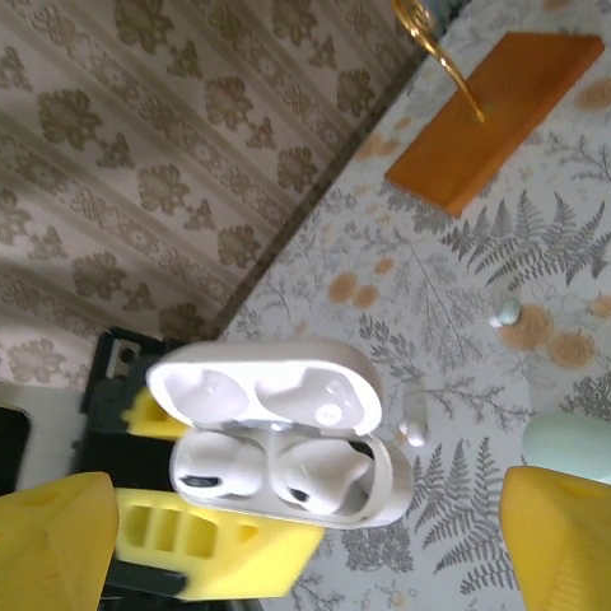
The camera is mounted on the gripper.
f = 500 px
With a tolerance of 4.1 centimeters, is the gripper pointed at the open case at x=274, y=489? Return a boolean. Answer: true
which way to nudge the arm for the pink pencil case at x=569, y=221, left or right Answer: No pink pencil case in view, so I can't say.
